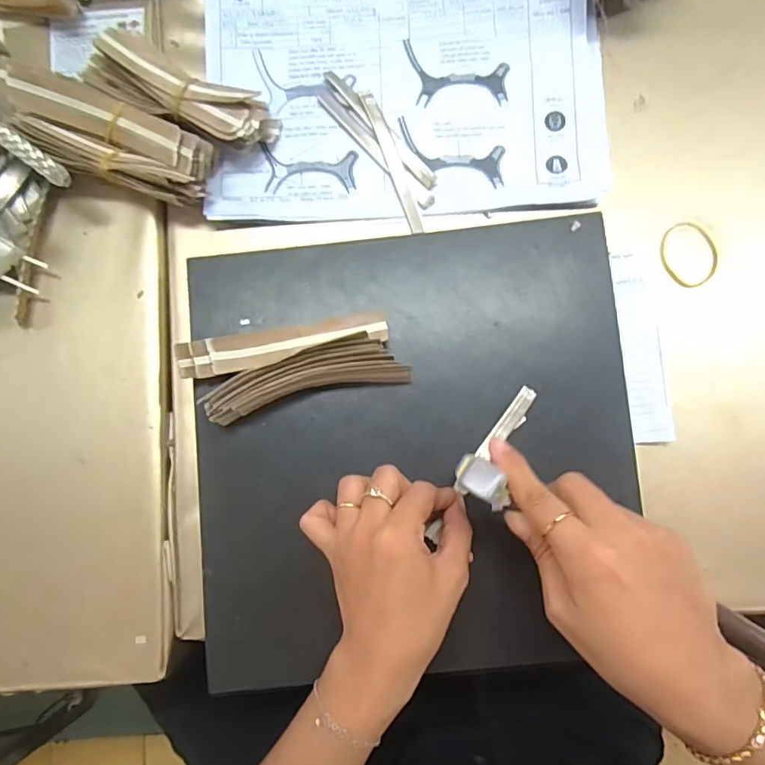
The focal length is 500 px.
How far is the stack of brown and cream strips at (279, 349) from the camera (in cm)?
34.6
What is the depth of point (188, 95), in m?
0.359
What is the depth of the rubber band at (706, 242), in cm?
37.5
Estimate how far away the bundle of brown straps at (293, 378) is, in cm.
33.7
